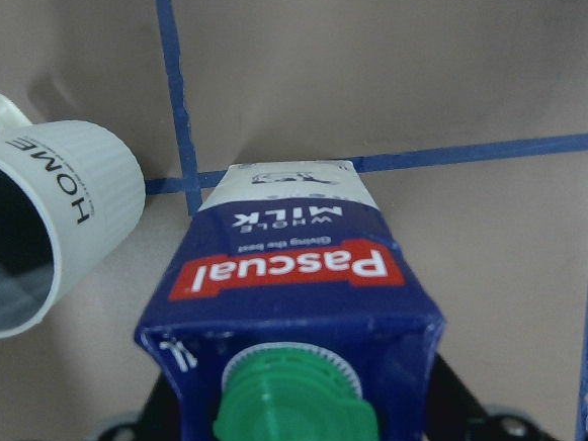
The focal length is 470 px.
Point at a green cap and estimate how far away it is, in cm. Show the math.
Position in the image: (287, 398)
Edge pixels: (223, 397), (357, 397)
Size in pixels = 357 - 223 = 134 px
True size ≈ 2.9 cm
Distance from the camera = focal length × true size / size in pixels = 470 × 2.9 / 134 = 10.2 cm
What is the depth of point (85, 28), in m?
0.271
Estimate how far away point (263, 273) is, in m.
0.123
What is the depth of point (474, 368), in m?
0.313
